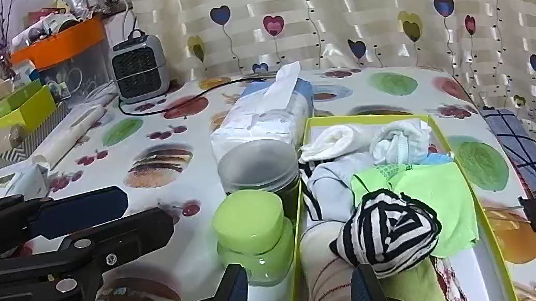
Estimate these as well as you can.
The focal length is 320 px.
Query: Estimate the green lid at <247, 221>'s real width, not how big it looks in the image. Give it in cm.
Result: Just about 5.0 cm.
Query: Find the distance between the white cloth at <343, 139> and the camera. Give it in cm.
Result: The camera is 24.6 cm from the white cloth at <343, 139>.
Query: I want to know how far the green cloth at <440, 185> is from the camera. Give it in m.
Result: It's about 0.224 m away.
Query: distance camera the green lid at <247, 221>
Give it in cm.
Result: Depth: 21.6 cm.
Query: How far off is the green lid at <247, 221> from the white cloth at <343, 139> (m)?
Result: Roughly 0.098 m in a straight line.
